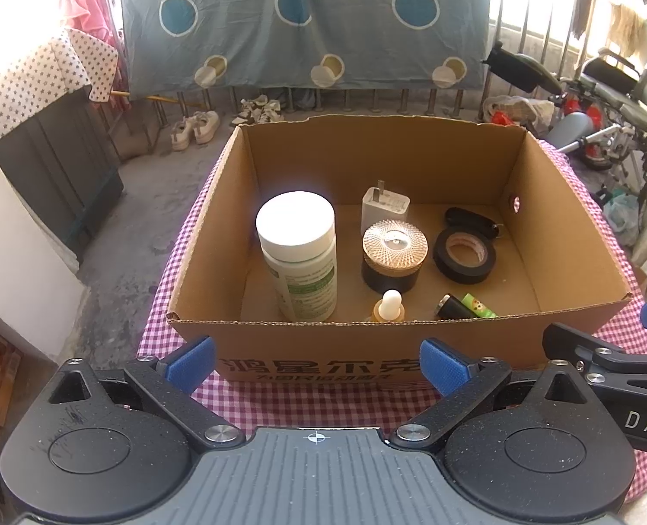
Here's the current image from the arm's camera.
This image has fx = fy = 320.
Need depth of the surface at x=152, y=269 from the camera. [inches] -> approx. 35.0 in
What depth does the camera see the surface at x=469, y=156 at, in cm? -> approx. 29.5 cm
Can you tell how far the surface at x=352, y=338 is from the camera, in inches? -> approx. 6.3 in
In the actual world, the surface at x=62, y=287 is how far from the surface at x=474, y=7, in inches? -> approx. 72.3 in
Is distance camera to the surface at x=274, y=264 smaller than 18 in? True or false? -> true
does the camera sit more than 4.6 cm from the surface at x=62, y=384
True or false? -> true
